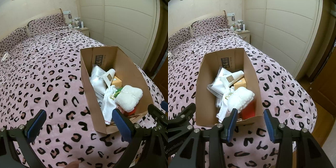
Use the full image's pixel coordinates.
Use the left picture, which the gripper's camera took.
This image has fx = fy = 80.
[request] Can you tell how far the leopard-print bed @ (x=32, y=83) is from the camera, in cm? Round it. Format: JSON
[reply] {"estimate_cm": 38}
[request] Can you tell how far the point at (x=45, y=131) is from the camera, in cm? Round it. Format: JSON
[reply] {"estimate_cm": 24}
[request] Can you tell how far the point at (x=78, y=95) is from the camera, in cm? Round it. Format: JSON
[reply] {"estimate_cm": 33}
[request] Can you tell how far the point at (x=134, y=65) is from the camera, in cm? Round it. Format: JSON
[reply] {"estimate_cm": 20}
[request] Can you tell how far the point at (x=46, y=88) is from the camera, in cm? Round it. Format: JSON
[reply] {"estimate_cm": 35}
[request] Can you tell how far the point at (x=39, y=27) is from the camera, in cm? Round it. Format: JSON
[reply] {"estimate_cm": 104}
